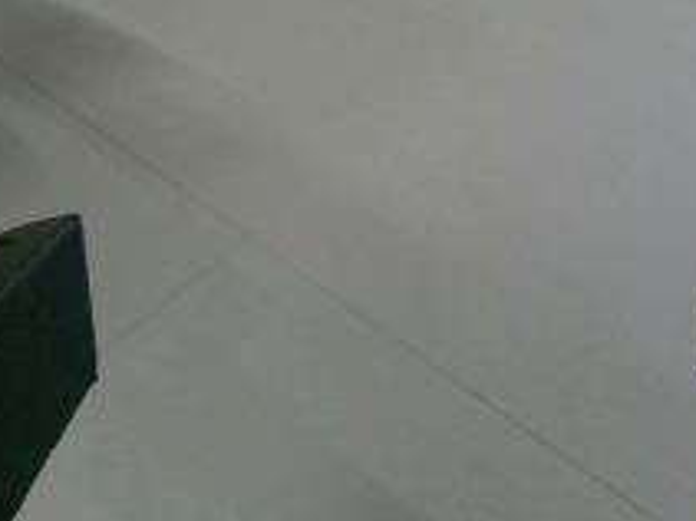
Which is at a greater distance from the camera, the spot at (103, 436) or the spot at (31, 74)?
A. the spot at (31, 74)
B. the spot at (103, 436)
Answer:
A. the spot at (31, 74)
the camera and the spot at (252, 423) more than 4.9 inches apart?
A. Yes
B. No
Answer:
A. Yes
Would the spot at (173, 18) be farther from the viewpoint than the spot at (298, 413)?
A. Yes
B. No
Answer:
A. Yes
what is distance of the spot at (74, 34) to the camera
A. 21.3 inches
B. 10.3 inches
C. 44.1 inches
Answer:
B. 10.3 inches
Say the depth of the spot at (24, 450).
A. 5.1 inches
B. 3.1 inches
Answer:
B. 3.1 inches
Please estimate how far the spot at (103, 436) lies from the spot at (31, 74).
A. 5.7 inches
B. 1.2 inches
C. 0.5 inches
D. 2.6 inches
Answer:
A. 5.7 inches
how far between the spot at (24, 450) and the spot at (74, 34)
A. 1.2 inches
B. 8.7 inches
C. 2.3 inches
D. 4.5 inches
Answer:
B. 8.7 inches
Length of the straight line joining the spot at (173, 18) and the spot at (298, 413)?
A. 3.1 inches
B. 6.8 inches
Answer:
B. 6.8 inches
